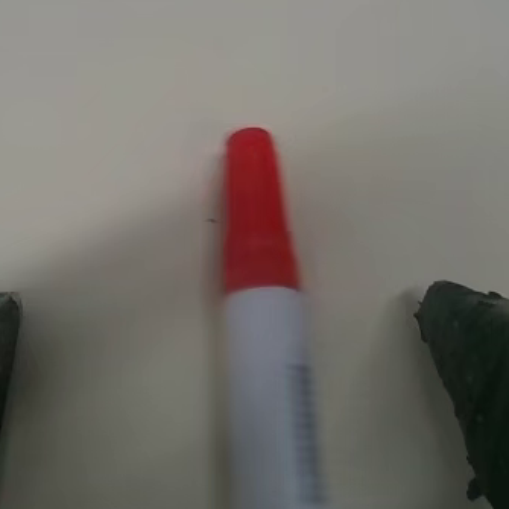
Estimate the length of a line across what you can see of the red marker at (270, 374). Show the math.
True size ~ 1.3 cm
Edge pixels: (229, 378), (308, 372)
Size in pixels = sqrt((308 - 229)**2 + (378 - 372)**2) = 79 px
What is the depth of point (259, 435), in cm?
9.4
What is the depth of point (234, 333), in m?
0.104
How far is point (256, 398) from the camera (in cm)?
9.6
